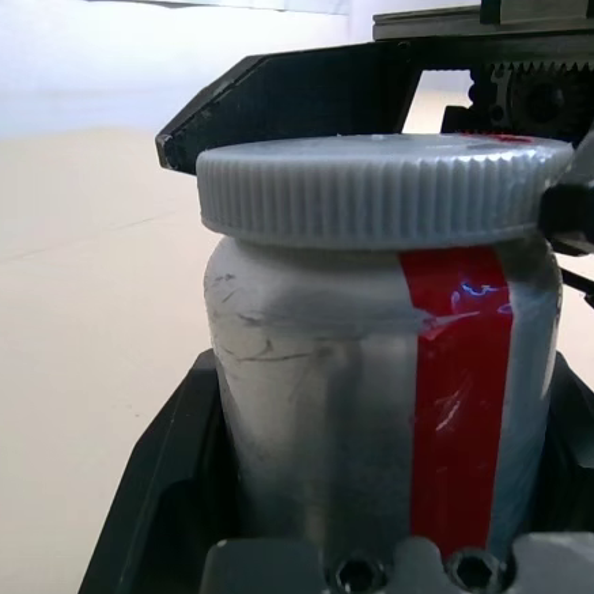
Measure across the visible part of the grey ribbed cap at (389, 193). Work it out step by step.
Physical span ≈ 4.7 cm
Endpoints: (199, 193), (544, 193)
Apparent span = 544 - 199 = 345 px
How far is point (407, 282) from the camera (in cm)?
6.6
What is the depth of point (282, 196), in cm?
6.6
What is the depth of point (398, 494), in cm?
7.5
